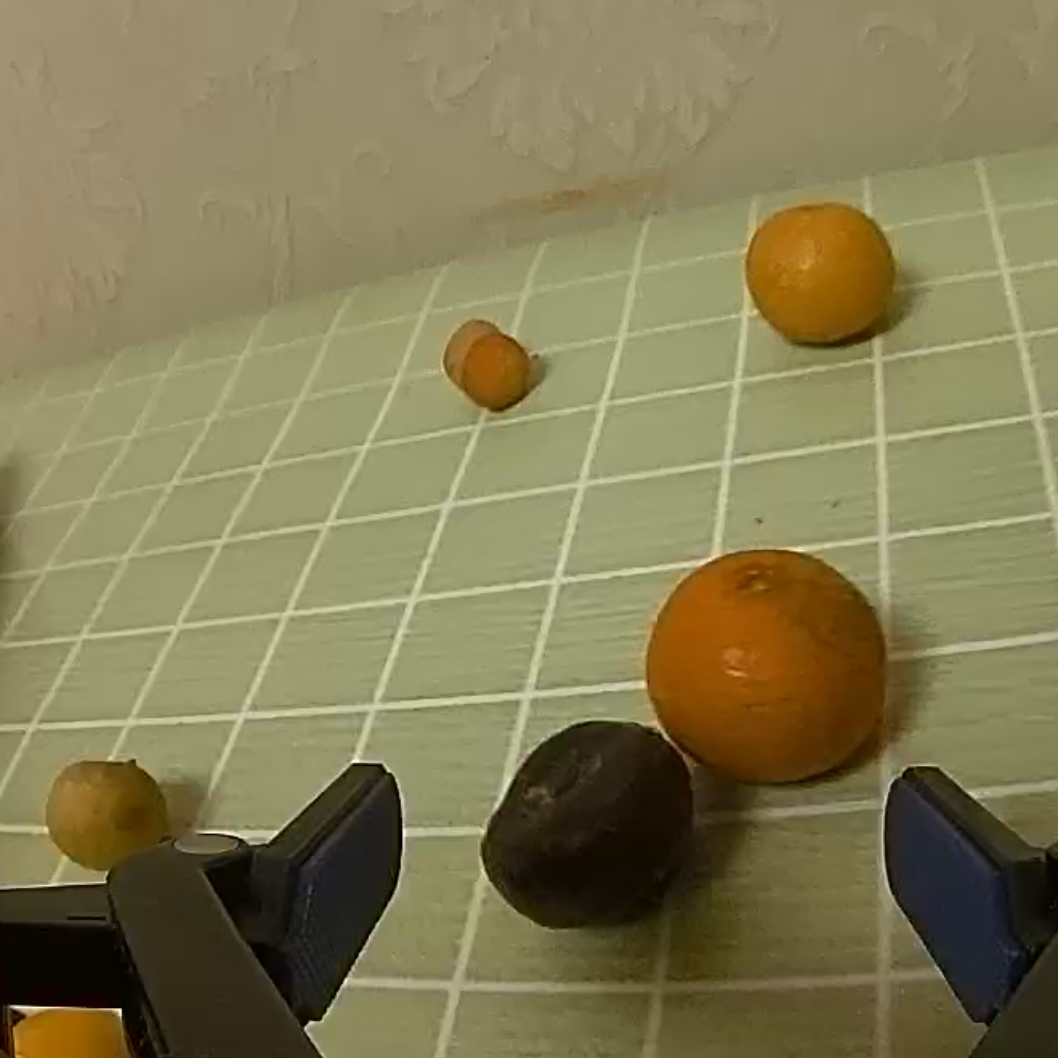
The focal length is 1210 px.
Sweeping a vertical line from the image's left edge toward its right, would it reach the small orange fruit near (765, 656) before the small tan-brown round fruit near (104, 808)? no
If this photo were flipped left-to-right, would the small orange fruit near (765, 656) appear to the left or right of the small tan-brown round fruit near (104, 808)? left
